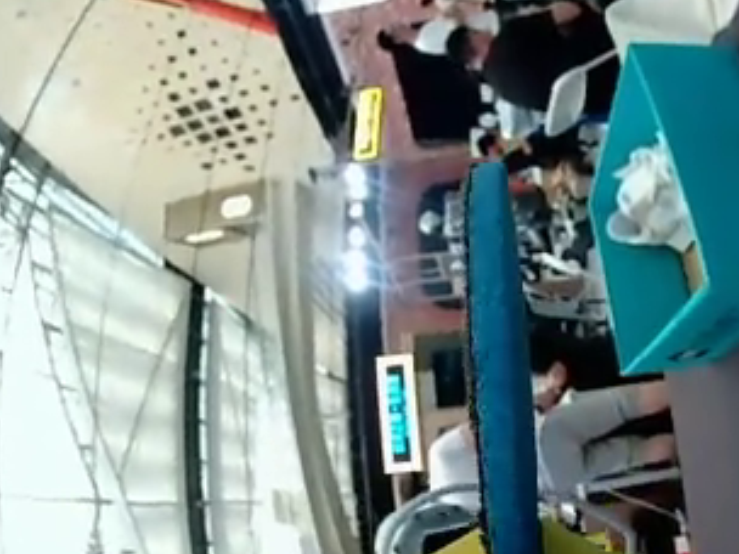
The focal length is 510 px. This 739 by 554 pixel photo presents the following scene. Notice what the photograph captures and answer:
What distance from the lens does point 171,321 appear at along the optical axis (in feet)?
22.598

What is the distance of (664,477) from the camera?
7.168 ft

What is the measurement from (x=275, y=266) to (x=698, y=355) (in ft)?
22.797

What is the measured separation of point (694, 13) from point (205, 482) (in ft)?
23.397

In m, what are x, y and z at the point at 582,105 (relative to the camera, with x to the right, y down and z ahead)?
(0.827, -0.728, 1.894)

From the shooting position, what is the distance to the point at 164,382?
6452 millimetres

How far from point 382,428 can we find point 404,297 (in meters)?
2.052

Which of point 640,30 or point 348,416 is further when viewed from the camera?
point 348,416

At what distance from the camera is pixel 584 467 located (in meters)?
2.304

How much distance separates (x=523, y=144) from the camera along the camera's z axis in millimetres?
4256

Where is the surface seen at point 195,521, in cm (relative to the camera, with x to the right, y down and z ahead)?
(-249.0, 302.4, 596.0)

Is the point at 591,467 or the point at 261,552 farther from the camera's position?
the point at 261,552

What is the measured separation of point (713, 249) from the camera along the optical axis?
353 millimetres

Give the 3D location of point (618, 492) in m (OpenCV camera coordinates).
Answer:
(1.266, 1.138, 2.280)

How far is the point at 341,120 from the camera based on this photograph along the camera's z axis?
7163 mm

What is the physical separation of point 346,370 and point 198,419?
2.503 metres

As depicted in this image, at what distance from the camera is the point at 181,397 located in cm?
663.9

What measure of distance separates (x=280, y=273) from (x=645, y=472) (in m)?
5.821

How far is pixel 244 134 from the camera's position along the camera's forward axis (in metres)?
7.199

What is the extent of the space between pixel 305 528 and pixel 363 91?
20.521 feet

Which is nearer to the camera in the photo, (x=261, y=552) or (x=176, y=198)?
(x=261, y=552)

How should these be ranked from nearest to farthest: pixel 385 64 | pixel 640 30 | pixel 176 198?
pixel 640 30
pixel 385 64
pixel 176 198

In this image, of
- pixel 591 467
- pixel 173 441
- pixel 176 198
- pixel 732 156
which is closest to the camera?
pixel 732 156
